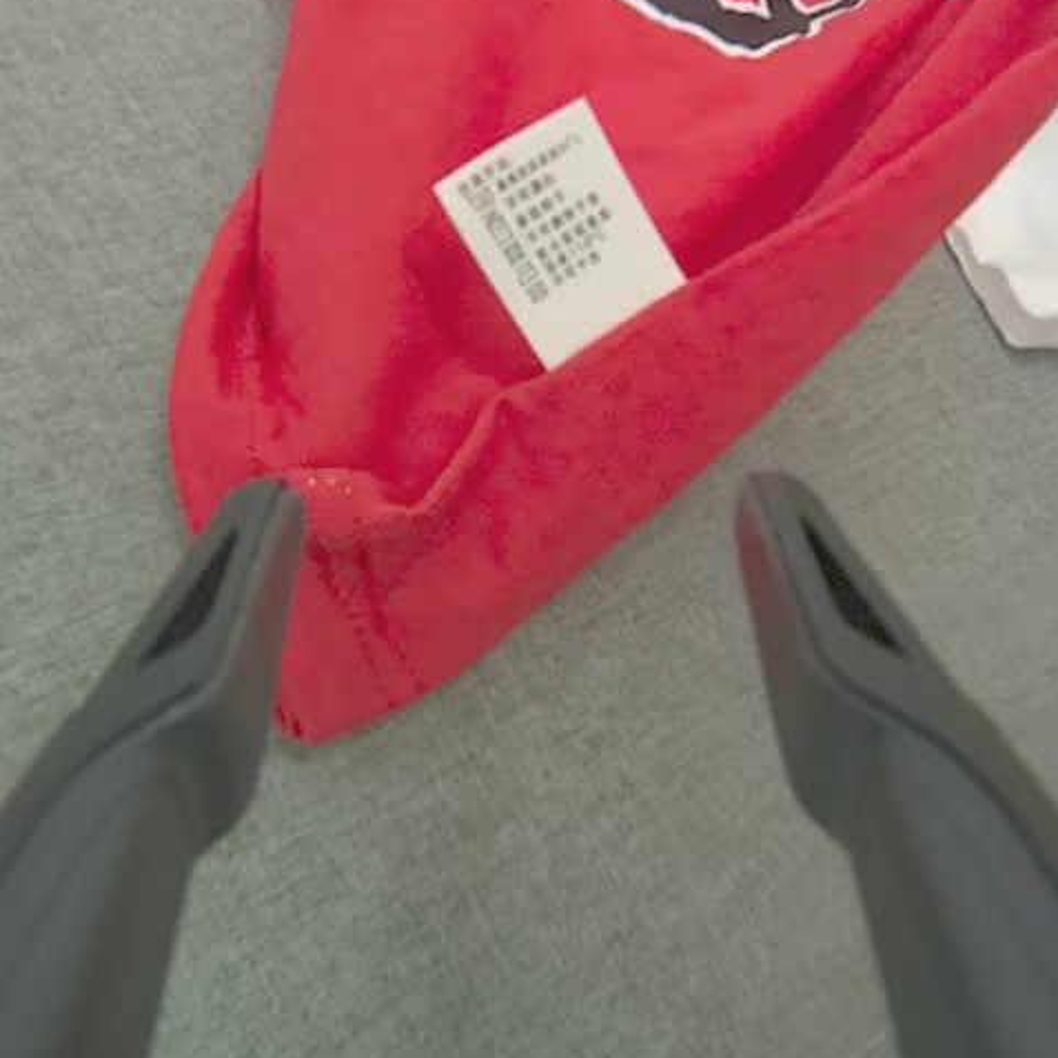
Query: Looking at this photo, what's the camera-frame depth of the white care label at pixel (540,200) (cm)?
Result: ~15.7cm
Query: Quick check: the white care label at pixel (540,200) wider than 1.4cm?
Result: yep
